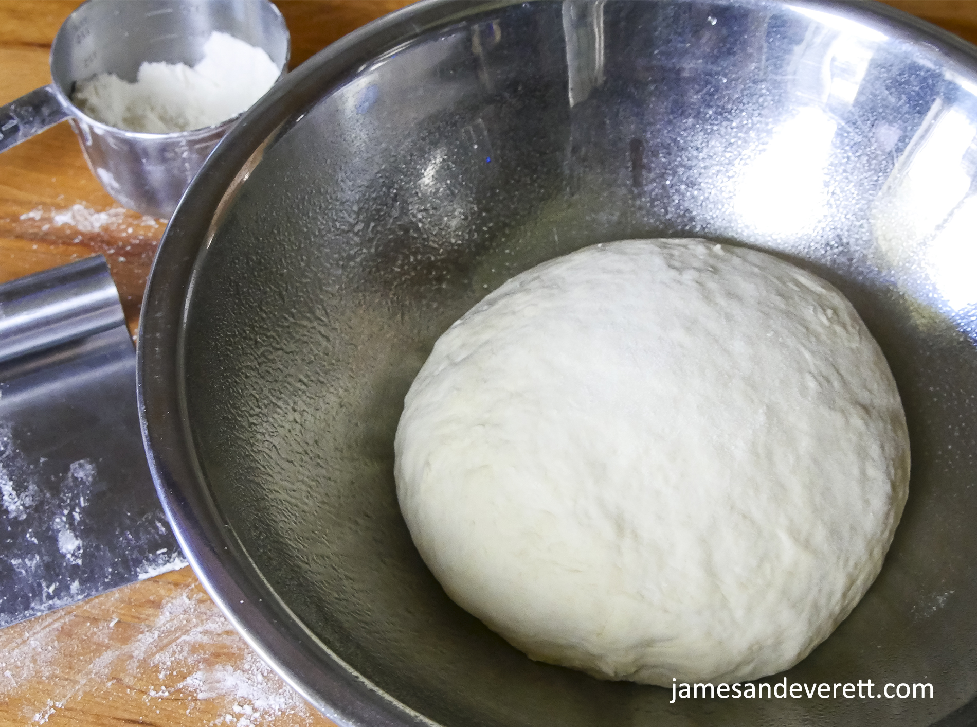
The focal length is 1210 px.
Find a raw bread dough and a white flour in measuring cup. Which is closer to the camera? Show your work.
Raw bread dough: at (657, 462), depth ~ 36.1 cm
White flour in measuring cup: at (181, 90), depth ~ 48.1 cm
Depths: 36.1 < 48.1
Closer: raw bread dough
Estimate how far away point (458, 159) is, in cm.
42.5
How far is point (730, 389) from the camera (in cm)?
36.8
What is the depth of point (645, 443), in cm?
36.3
